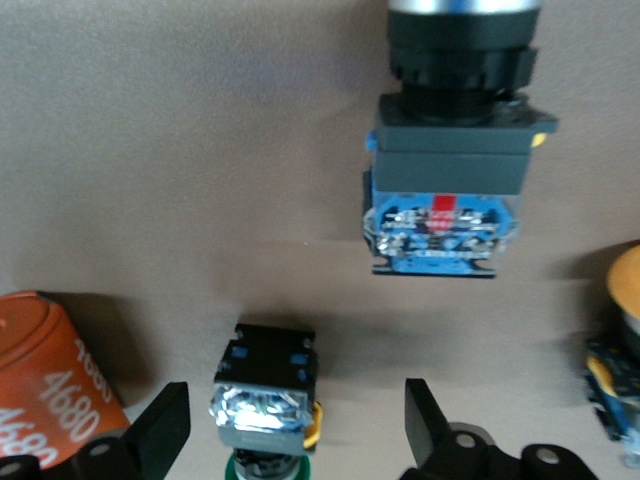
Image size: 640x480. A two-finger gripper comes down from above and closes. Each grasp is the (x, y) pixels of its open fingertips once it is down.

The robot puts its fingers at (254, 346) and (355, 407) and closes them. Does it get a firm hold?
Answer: No

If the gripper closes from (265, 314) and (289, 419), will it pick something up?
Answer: Yes

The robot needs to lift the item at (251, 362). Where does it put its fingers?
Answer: [[200, 366], [348, 382]]

